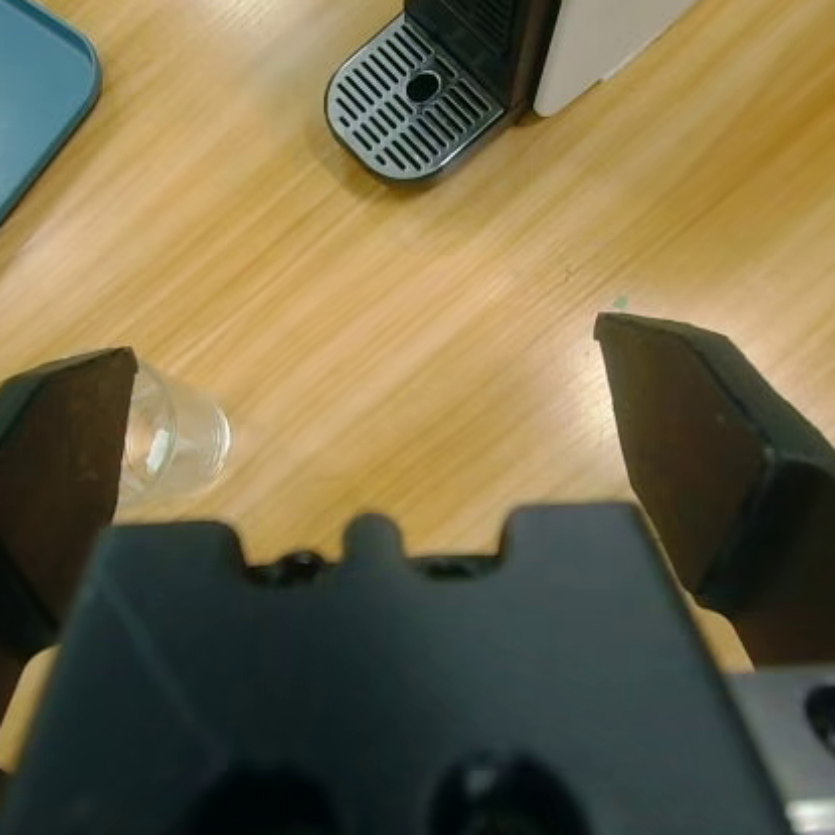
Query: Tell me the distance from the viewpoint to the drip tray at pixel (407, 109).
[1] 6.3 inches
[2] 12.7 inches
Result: 2
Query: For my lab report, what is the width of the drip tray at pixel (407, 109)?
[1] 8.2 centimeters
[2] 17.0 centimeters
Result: 1
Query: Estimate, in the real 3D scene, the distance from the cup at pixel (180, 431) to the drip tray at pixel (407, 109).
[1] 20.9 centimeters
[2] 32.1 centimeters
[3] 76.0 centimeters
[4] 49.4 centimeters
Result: 1
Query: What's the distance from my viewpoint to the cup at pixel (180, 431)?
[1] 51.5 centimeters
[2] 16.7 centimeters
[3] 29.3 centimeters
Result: 3
